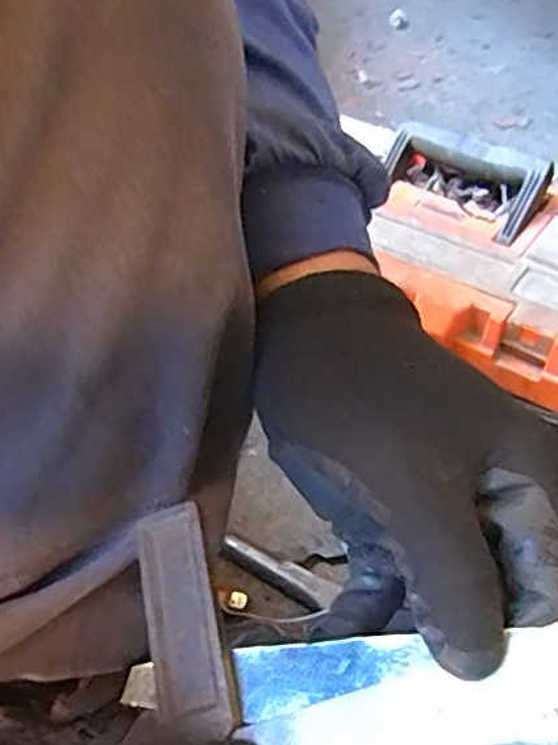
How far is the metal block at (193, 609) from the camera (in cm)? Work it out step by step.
Opposite edges: (166, 510), (204, 737)
Actual size ≈ 8.5 cm
Apparent size = √((204 − 166)² + (737 − 510)²) = 230 px
Focal length ≈ 730 px
Depth = focal length × actual size / apparent size = 730 × 8.5 / 230 = 27.0 cm
